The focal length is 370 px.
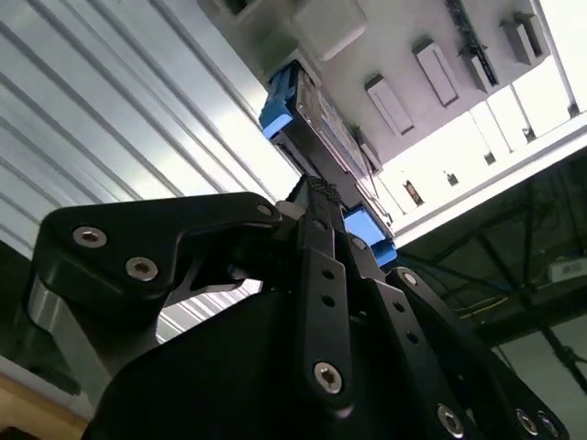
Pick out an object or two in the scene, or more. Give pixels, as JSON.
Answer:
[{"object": "disk", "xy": [321, 120]}]

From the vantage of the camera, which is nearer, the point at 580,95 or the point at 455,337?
the point at 455,337

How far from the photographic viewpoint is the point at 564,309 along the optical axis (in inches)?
62.56

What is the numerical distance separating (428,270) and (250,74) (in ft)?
4.37

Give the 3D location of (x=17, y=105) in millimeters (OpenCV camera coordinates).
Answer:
(-261, -108, 343)

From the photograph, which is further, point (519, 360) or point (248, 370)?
point (519, 360)

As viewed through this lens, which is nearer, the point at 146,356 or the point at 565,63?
the point at 146,356

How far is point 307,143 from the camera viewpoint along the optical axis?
19.3 cm

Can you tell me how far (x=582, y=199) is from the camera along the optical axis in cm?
129.4

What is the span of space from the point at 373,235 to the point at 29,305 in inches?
6.99

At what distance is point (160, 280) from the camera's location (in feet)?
0.24

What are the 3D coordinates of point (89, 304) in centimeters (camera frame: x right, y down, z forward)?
(-3.9, 1.7, 6.9)

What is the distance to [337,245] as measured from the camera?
0.13 m

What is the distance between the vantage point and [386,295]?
96mm

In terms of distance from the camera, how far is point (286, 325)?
8.0cm

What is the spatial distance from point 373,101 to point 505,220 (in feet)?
4.14

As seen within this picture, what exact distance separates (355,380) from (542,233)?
1604 millimetres

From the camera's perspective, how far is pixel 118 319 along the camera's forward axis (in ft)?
0.23
